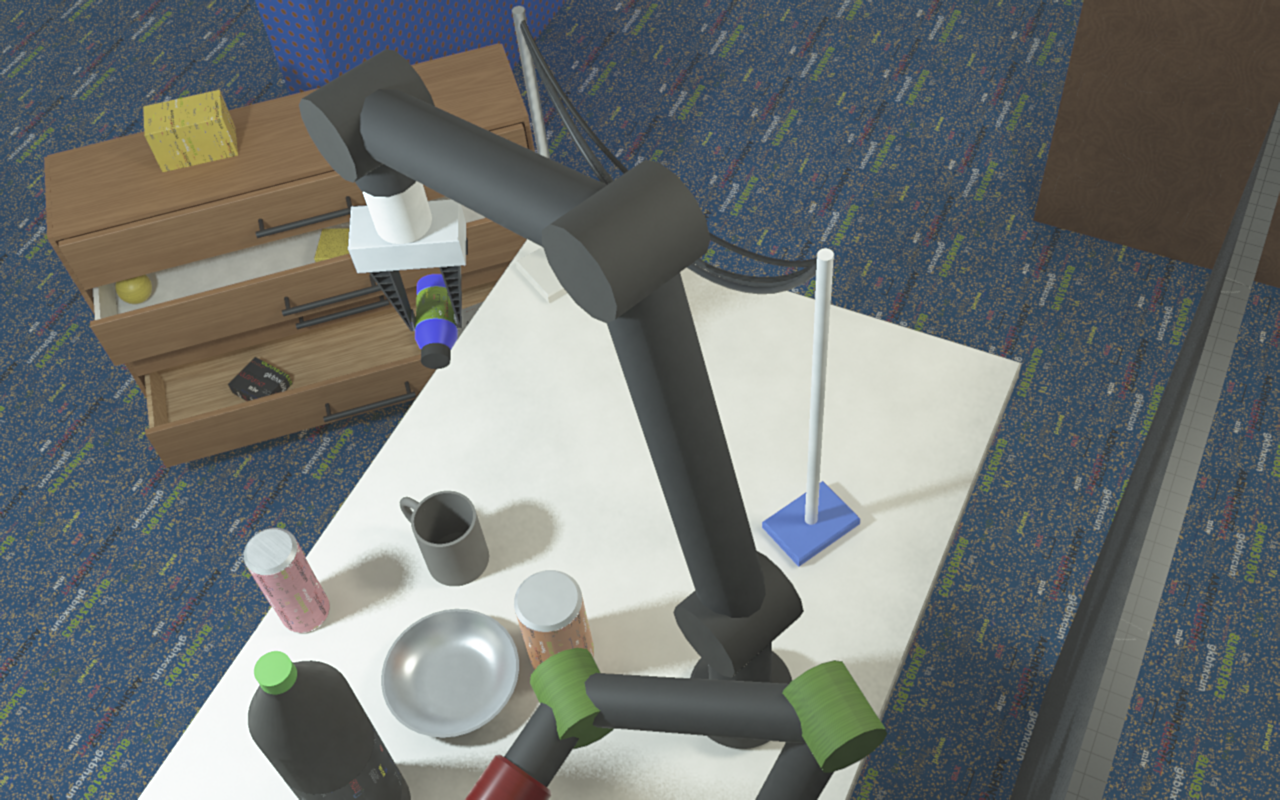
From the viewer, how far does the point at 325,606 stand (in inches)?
56.12

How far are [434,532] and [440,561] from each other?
64 millimetres

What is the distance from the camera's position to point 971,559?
2257mm

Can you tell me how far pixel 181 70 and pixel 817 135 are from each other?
148.5 centimetres

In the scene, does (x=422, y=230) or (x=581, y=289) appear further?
(x=422, y=230)

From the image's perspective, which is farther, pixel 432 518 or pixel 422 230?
pixel 432 518

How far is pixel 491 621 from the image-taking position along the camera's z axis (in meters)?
1.39

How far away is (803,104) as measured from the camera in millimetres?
2938

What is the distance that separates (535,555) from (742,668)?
1.074 ft

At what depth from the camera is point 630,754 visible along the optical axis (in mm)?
1325

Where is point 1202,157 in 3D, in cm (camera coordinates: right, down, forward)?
(99.1, -42.7, 239.5)

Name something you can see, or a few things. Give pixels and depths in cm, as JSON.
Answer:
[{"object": "can", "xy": [551, 615], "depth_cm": 128.4}, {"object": "bottle", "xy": [435, 322], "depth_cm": 137.0}]

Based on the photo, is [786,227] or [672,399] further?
[786,227]

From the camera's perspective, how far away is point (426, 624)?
1.40 meters

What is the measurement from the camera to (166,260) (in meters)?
2.14

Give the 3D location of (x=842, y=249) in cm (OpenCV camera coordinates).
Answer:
(40.0, -29.7, 268.3)

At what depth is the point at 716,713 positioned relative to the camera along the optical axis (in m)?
1.02

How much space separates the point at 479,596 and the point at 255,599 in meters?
1.01
